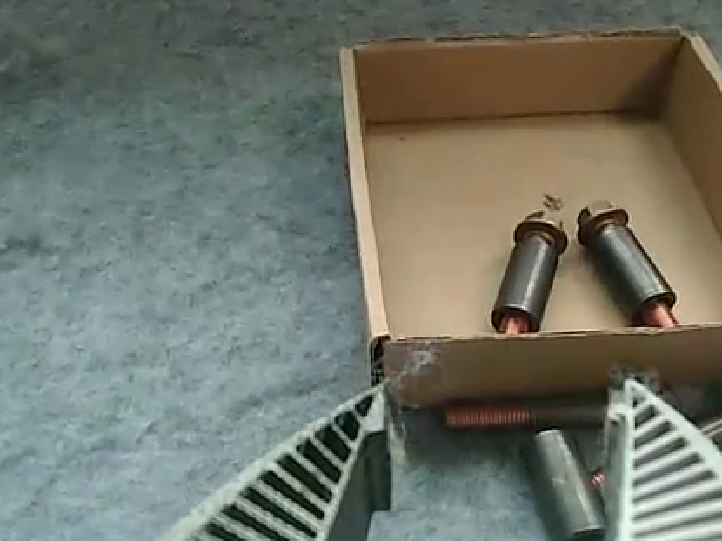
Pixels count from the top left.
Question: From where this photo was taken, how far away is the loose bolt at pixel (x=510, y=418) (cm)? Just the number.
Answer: 24.7

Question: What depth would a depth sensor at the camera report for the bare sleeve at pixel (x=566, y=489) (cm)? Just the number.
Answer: 22.4

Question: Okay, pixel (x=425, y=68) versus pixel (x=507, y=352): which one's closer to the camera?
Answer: pixel (x=507, y=352)

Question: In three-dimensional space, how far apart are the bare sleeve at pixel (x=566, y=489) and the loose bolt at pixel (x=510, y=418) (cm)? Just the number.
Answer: 3.1

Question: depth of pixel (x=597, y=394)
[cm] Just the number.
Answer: 25.2

